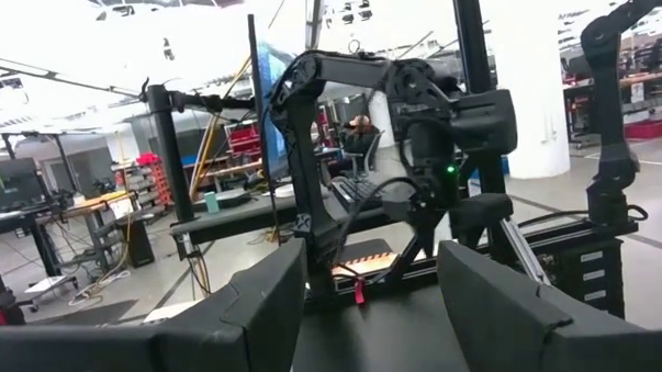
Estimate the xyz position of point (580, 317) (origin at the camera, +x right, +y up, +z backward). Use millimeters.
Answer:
(43, -23, -59)

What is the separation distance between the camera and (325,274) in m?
0.668

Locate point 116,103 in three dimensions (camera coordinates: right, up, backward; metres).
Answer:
(-2.795, 1.076, -4.714)

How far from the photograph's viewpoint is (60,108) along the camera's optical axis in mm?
4433

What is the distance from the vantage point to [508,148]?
1.382 ft

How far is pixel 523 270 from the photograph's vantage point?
621 mm

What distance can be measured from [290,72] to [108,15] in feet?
16.473

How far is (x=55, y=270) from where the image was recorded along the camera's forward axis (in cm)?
368.1

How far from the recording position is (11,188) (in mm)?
3434

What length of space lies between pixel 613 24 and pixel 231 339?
0.778m

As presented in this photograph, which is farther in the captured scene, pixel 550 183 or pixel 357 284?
pixel 550 183

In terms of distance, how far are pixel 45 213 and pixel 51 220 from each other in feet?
0.422

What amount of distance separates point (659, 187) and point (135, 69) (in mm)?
5853

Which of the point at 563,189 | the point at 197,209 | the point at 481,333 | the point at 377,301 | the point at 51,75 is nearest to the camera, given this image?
the point at 481,333

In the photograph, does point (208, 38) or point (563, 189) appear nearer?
point (563, 189)

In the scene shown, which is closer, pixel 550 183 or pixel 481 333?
pixel 481 333

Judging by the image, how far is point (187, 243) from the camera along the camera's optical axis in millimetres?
1046

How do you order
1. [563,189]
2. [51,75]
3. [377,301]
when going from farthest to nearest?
[51,75]
[563,189]
[377,301]

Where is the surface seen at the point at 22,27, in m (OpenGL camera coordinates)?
(-3.419, 1.753, -4.047)

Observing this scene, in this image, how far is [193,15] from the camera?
4.526 metres

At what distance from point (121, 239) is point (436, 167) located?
14.493 ft

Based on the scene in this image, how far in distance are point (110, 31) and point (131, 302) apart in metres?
3.357

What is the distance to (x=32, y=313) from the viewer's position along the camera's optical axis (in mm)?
3240
